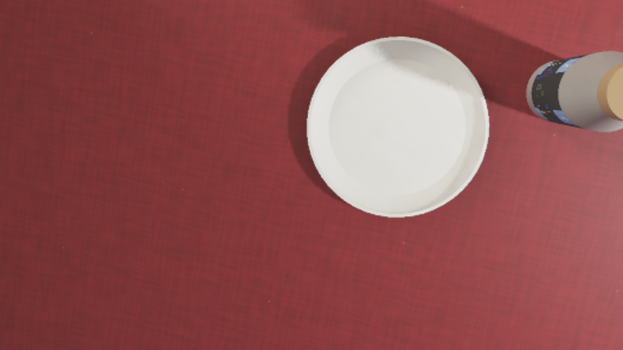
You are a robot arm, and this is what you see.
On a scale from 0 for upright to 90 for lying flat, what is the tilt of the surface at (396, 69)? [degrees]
90
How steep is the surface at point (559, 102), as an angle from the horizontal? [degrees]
90
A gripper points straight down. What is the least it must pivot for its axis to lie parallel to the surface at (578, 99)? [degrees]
20
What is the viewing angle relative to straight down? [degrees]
13
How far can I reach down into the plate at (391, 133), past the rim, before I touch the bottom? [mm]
9
